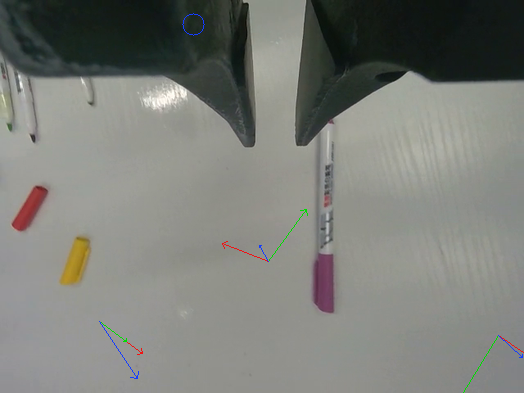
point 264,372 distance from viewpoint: 24.3cm
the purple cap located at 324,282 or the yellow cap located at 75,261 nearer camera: the purple cap
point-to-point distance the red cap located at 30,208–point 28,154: 5.0cm
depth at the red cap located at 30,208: 27.4cm
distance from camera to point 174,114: 25.5cm
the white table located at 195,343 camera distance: 25.3cm
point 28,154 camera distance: 28.2cm
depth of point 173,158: 25.5cm
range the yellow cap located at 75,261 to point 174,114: 14.8cm
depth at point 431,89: 21.8cm
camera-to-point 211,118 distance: 24.9cm
